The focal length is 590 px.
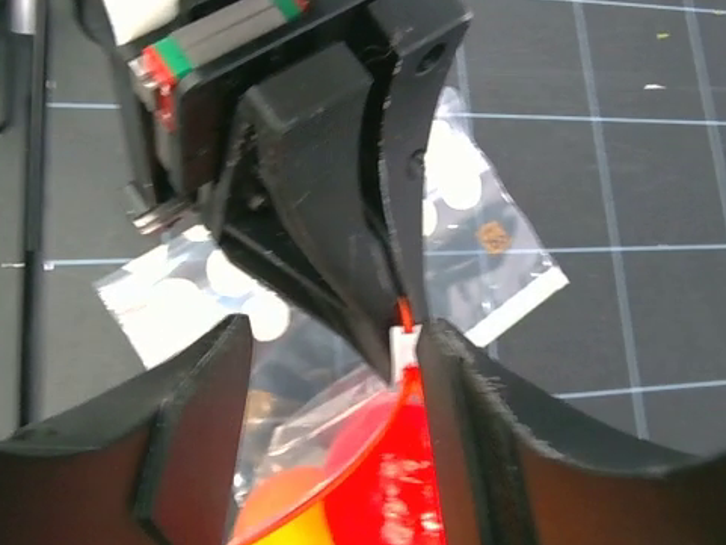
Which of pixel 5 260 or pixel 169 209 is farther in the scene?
pixel 5 260

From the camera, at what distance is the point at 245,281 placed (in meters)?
0.38

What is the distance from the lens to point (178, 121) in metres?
0.10

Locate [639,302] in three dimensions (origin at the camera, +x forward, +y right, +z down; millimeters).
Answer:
(444, 205, 22)

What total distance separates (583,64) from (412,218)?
38.6 centimetres

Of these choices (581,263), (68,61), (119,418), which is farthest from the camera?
(581,263)

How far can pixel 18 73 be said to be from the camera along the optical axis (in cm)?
36.5

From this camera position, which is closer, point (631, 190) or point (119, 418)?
point (119, 418)

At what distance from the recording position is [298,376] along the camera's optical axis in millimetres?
379

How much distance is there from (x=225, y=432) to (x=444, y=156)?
1.128 feet

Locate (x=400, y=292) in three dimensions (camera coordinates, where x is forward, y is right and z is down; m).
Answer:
(0.163, 0.010, 0.005)

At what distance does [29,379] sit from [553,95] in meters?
0.41

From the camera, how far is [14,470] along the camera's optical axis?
4.5 centimetres

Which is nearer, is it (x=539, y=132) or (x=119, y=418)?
(x=119, y=418)

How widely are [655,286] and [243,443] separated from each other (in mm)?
321

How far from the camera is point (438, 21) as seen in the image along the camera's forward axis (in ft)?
0.36

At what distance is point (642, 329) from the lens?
1.448 ft

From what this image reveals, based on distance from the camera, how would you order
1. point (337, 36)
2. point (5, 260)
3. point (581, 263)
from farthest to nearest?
1. point (581, 263)
2. point (5, 260)
3. point (337, 36)

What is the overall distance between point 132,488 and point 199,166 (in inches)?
2.99

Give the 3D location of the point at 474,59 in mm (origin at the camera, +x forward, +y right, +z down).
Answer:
(446, 85, -162)

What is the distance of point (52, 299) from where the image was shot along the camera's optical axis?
1.157ft

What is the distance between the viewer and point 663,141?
474 millimetres

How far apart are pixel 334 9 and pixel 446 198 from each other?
326 millimetres
